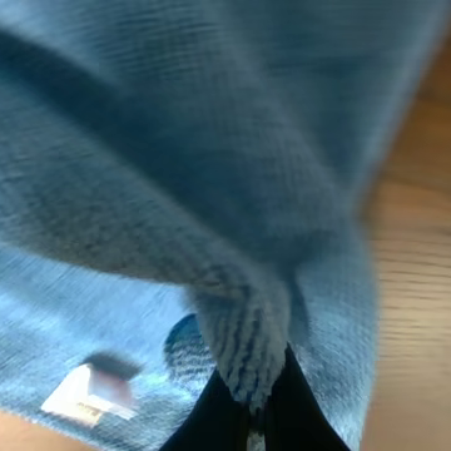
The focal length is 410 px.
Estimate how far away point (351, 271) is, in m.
0.16
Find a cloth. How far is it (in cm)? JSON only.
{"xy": [122, 148], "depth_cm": 11.3}
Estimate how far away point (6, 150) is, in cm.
10.2
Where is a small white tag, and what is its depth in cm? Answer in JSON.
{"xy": [93, 392], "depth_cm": 14.4}
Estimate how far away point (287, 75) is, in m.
0.12
